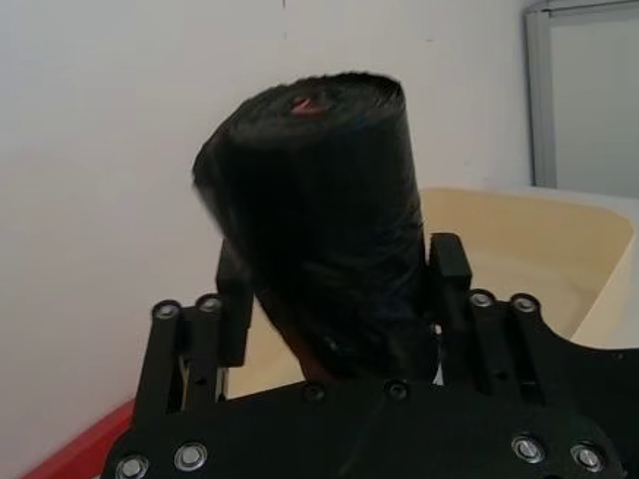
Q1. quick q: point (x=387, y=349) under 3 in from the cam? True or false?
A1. False.

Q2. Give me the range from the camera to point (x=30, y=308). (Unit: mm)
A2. Maybe 369 mm.

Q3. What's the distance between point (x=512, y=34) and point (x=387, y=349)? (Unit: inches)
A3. Estimated: 26.3 in.

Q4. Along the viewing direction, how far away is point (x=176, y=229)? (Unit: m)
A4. 0.434 m.

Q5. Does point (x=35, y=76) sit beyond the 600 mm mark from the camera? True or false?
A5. False.

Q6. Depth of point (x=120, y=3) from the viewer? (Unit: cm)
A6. The depth is 34.3 cm.

